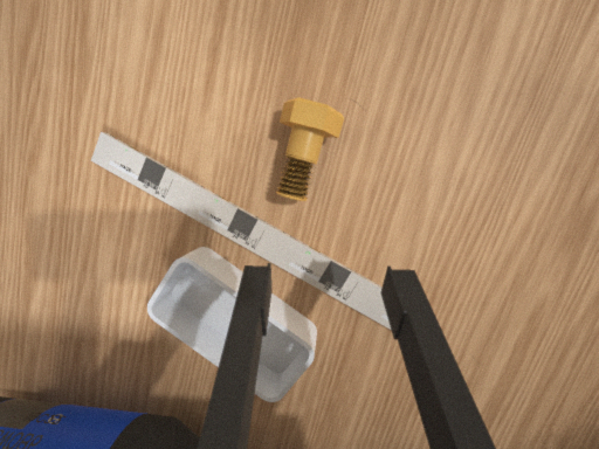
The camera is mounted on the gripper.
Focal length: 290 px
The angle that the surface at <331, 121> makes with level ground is 59 degrees.
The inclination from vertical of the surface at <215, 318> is 90 degrees.
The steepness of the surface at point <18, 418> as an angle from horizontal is 89 degrees.
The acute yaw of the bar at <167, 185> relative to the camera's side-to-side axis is 28 degrees.
